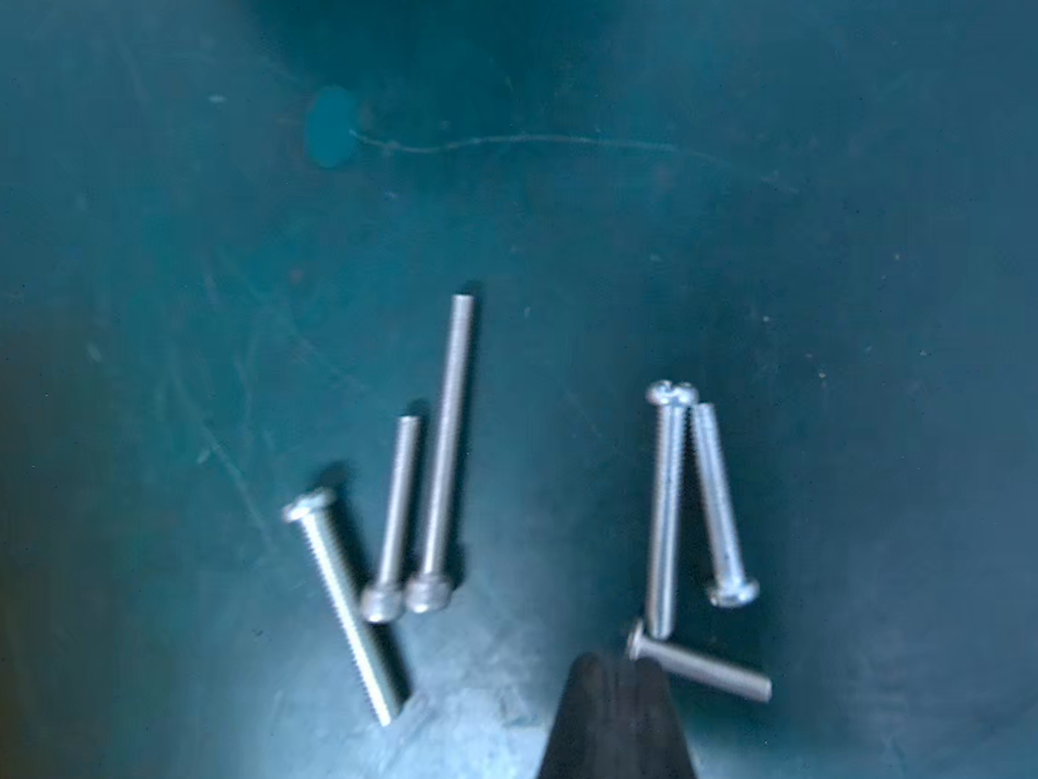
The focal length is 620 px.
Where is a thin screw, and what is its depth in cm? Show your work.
Location: (310, 511)
Edges: (303, 495), (402, 707)
Apparent size = √((402 − 303)² + (707 − 495)²) = 234 px
Physical size ≈ 4.3 cm
Depth = focal length × physical size ÷ apparent size = 620 × 4.3 ÷ 234 = 11.4 cm
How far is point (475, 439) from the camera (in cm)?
12.2
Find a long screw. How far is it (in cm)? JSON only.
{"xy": [384, 596], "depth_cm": 11.9}
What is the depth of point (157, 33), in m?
0.131
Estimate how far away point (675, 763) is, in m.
0.071
